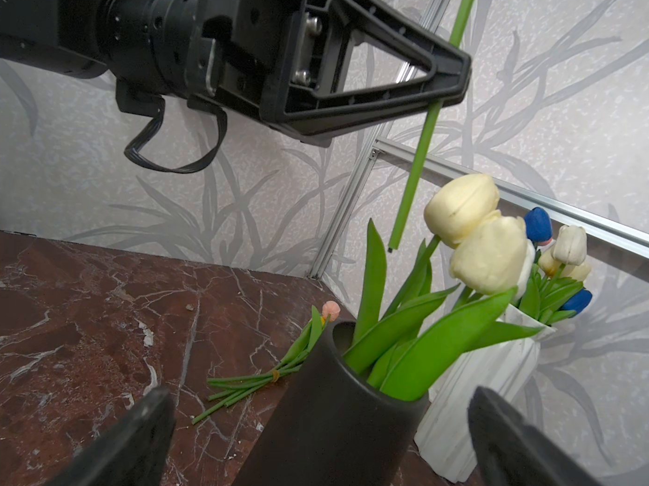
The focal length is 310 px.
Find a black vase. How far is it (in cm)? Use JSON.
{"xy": [336, 436], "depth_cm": 17.0}
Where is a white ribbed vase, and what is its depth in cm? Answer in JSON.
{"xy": [498, 366], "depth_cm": 40.4}
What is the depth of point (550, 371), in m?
0.504
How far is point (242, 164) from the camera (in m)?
0.721
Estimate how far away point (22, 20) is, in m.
0.159
